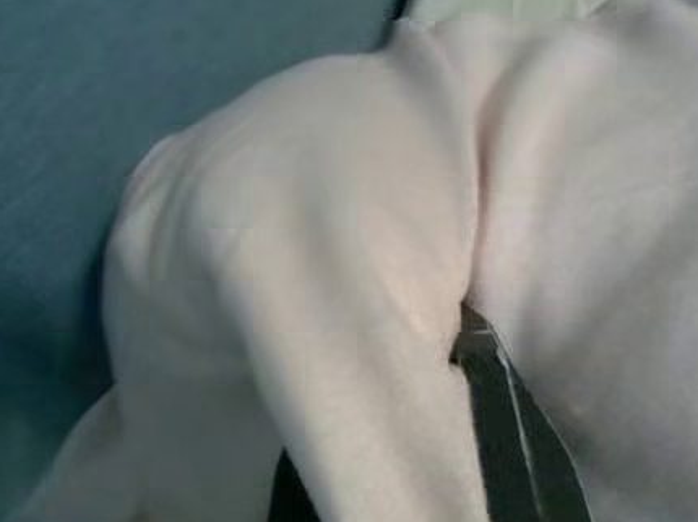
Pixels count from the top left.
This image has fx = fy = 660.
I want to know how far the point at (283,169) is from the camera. 96 mm
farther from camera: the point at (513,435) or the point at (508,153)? The point at (508,153)
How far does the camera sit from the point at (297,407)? 67 mm
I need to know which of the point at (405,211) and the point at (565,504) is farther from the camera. The point at (405,211)
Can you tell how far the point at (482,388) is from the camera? 76 mm
